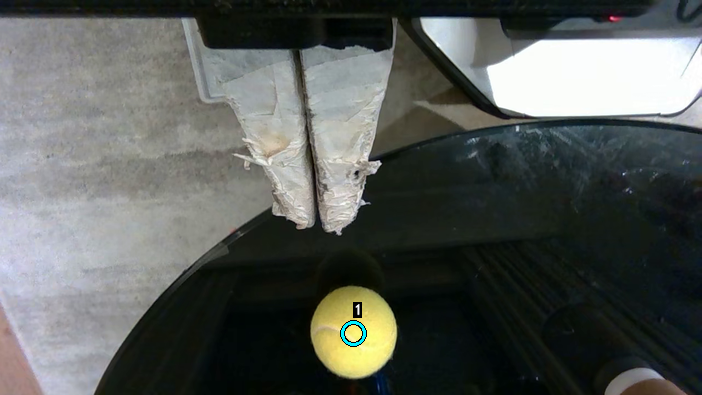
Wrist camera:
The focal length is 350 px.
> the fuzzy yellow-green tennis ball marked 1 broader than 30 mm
yep
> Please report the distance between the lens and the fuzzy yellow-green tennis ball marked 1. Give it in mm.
241 mm
